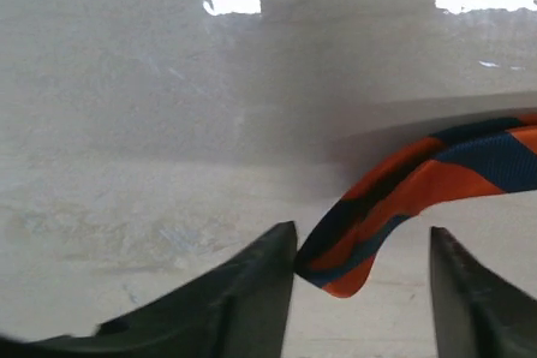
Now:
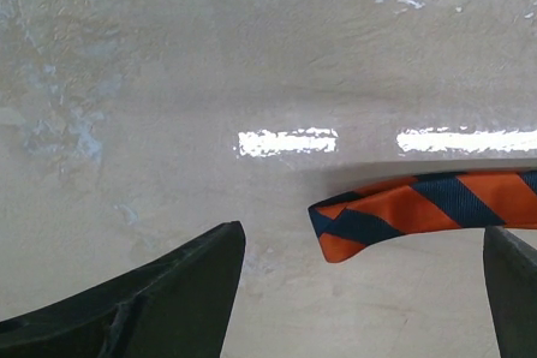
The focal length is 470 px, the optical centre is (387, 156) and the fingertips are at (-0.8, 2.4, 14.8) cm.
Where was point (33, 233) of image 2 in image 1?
out of view
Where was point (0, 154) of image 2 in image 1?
out of view
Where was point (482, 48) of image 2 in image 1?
out of view
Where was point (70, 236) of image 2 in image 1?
out of view
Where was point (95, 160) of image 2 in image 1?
out of view
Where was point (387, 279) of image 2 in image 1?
[388, 253]
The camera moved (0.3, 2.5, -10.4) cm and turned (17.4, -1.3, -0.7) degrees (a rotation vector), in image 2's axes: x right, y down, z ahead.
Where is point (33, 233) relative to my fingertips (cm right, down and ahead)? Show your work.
Match in image 1: out of view, so can't triangulate
Depth by eye ~ 26.7 cm
Right of the camera ~ -20.4 cm
Down from the camera ~ 4.5 cm
From the fingertips = (right, down, depth) - fingertips = (-20.4, 4.5, 26.7) - (-0.8, 2.4, 14.8) = (-19.6, 2.1, 11.9) cm
Between the fingers? no
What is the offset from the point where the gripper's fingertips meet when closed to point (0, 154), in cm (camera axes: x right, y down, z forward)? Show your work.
Match in image 1: out of view, so can't triangulate
Depth by eye ~ 25.1 cm
Right of the camera ~ -21.0 cm
Down from the camera ~ -0.1 cm
From the fingertips = (right, down, depth) - fingertips = (-21.0, -0.1, 25.1) - (-0.8, 2.4, 14.8) = (-20.2, -2.5, 10.3) cm
Between the fingers? no
